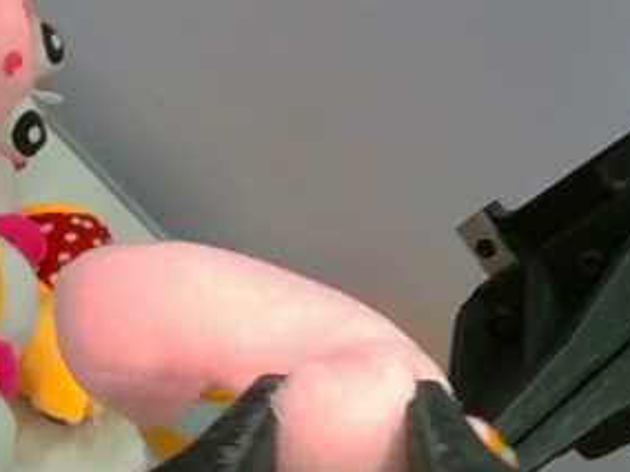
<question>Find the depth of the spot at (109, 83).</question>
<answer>86.3cm.</answer>
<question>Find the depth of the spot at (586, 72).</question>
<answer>66.5cm.</answer>
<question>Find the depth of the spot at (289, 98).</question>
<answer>78.6cm.</answer>
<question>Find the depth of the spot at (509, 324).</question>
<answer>22.9cm.</answer>
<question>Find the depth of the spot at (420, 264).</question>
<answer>79.3cm.</answer>
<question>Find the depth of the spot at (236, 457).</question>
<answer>10.3cm.</answer>
